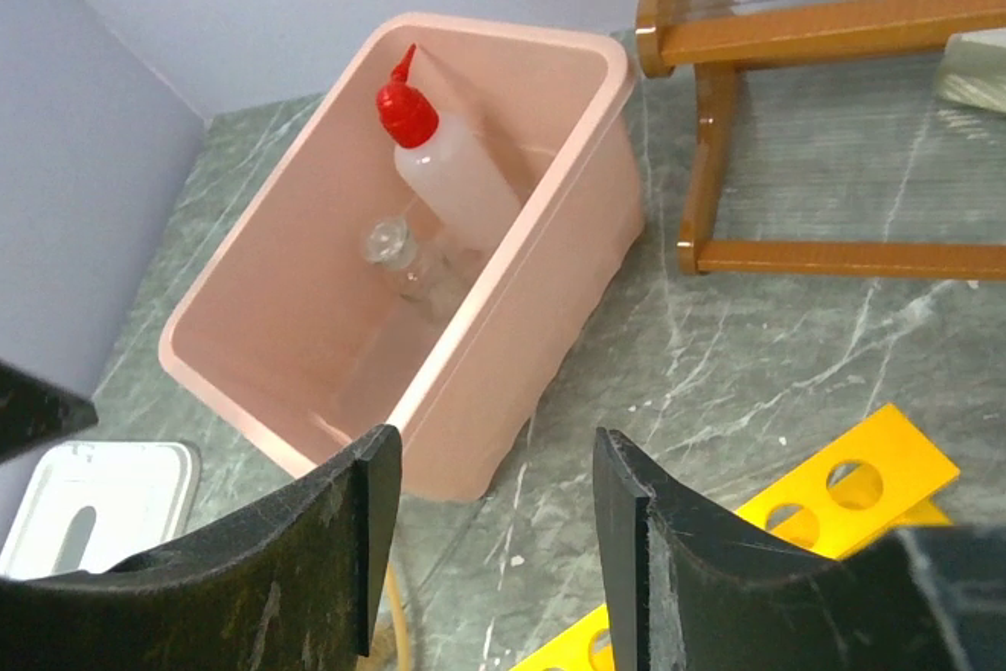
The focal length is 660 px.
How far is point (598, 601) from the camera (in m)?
0.39
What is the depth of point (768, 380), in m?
0.40
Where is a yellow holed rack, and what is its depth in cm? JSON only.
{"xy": [861, 488], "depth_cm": 27.8}
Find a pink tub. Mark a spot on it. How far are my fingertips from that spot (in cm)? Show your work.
Where the fingertips would meet: at (495, 446), depth ≈ 14.9 cm
Pink tub: at (296, 343), depth ≈ 49.4 cm
Forward = object depth - fingertip depth = 49.4 - 14.9 = 34.5 cm
Right of the fingertips ≈ -16.2 cm
Down from the fingertips ≈ -3.3 cm
Straight-line distance = √(forward² + right² + down²) = √(34.5² + (-16.2)² + (-3.3)²) = 38.3 cm
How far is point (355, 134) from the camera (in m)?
0.47
